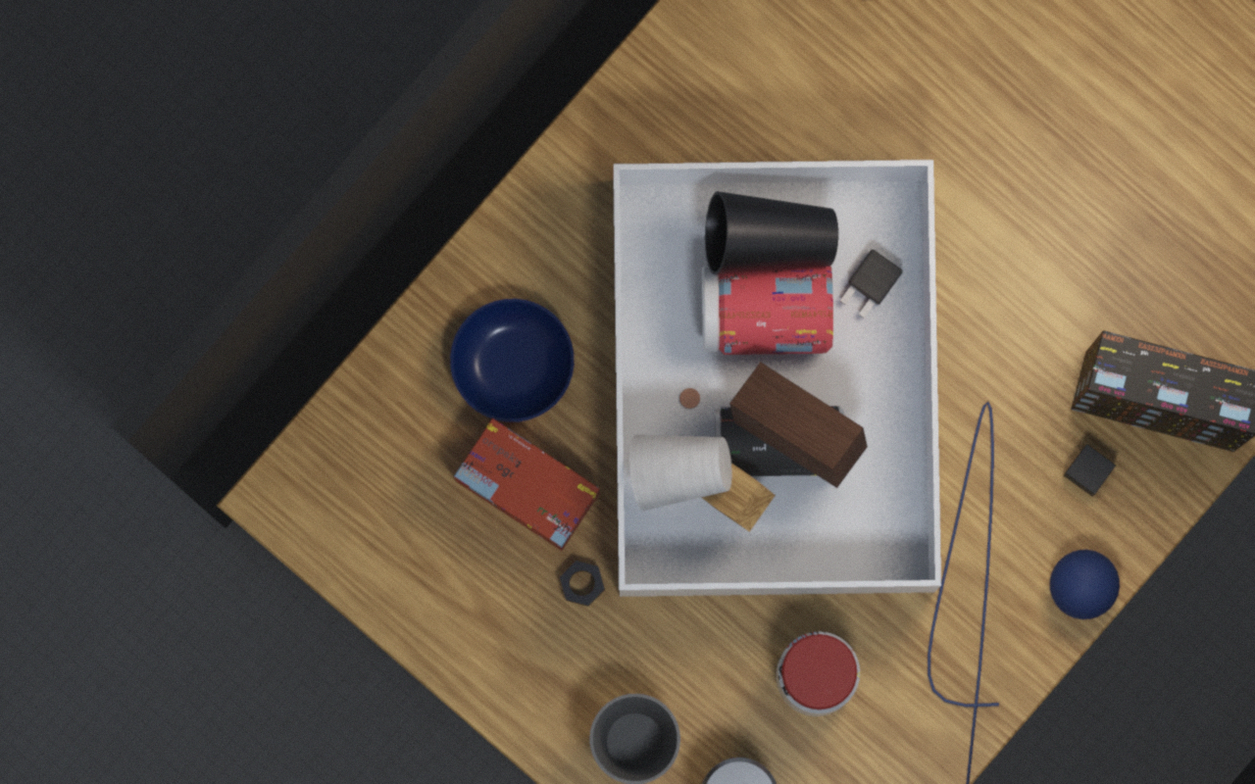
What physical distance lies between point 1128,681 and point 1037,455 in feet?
2.96

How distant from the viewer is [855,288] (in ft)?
18.35

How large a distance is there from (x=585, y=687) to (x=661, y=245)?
429 millimetres

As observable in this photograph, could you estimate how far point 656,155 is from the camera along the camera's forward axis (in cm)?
562.0

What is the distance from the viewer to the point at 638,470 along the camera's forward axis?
5.46m

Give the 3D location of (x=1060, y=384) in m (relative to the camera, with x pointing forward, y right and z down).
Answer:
(5.601, 0.414, -0.007)

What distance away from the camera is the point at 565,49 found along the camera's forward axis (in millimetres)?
5866

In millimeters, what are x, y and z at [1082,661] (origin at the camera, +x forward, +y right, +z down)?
(6447, 501, 296)

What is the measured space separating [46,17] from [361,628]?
119.5 centimetres

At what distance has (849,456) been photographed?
5.47m

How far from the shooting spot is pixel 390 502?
5592 millimetres

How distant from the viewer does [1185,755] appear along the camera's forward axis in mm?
6437

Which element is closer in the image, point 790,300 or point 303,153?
point 790,300

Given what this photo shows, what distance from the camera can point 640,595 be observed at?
5566mm

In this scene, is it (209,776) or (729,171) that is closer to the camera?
(729,171)

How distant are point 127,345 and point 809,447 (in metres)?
1.25
